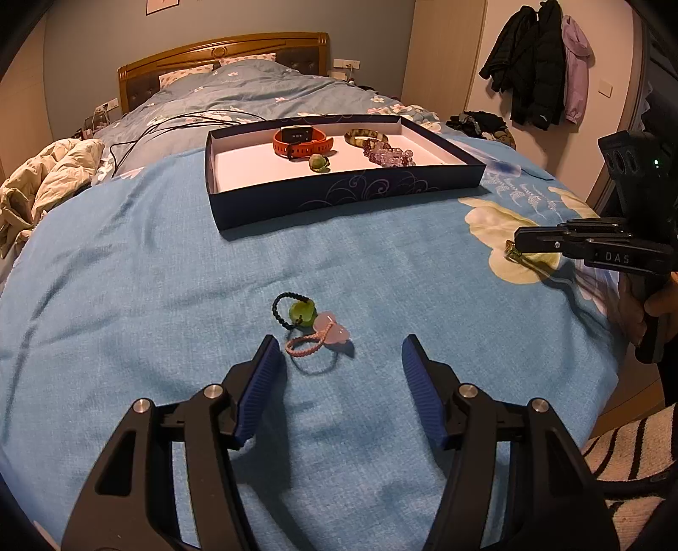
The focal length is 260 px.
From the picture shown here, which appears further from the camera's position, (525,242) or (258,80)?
(258,80)

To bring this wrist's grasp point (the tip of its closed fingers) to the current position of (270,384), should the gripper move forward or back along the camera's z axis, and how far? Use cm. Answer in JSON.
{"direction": "back", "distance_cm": 3.1}

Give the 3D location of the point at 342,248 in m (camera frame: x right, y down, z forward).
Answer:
(0.001, -0.018, 0.181)

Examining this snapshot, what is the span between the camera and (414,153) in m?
0.325

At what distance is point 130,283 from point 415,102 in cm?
271.1

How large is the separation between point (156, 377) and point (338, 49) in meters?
2.609

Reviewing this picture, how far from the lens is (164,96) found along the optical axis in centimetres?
113.9

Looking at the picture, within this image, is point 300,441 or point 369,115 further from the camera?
point 369,115

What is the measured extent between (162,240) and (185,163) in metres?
0.158

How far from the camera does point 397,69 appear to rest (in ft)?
6.508

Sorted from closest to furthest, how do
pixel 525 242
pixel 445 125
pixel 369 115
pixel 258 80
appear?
pixel 525 242, pixel 369 115, pixel 445 125, pixel 258 80

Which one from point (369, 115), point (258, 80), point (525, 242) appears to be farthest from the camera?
point (258, 80)

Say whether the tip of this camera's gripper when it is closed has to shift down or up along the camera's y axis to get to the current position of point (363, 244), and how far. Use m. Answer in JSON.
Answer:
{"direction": "up", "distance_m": 0.056}

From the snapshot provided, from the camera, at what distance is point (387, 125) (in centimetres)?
36.5

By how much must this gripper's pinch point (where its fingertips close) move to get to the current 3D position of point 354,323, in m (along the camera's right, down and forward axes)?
(0.008, -0.008, 0.010)

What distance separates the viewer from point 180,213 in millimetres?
195

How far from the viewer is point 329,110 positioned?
882 millimetres

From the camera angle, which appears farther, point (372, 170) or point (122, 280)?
point (372, 170)

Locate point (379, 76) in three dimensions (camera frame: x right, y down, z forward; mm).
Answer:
(386, -1948, 2011)

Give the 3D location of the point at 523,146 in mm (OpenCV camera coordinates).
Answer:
(1213, -852, 1262)

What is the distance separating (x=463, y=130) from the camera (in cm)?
141.9

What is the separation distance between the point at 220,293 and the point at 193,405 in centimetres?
9.0

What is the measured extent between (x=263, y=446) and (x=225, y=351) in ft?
0.172

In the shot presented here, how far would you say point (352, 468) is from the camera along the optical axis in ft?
0.290

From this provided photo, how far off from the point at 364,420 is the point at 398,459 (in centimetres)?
2.5

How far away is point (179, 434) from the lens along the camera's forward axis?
0.060 meters

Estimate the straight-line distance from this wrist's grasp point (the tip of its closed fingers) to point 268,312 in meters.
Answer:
0.043
